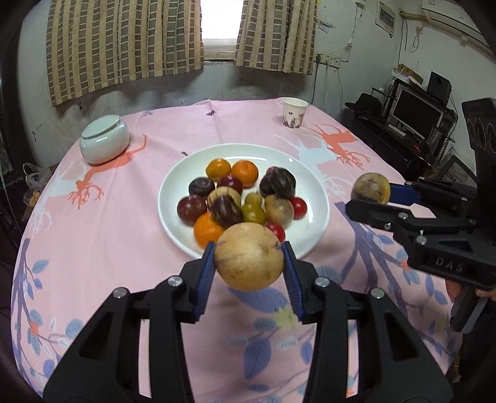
Determine which object is narrower in real life: the paper cup or the round tan fruit at <249, 255>.
Answer:
the round tan fruit
Which way across the photo must the pale green lidded jar be dragged so that it reaches the white plate at <316, 198>? Answer right or left.
Answer:
right
Camera directions only: what left/right, up/down and forward/back move takes the pale green lidded jar at <103, 141> to the paper cup at <293, 112>? Give it in mm.
Answer:
right by 440 millimeters / up by 103 millimeters / forward by 142 millimeters
In the picture, would the round tan fruit at <249, 255> be moved right or left to get to the pale green lidded jar?
Answer:
left
Depth check: is the paper cup closer to or farther from the camera than the round tan fruit at <249, 255> is? Answer closer or farther.
Answer:
farther
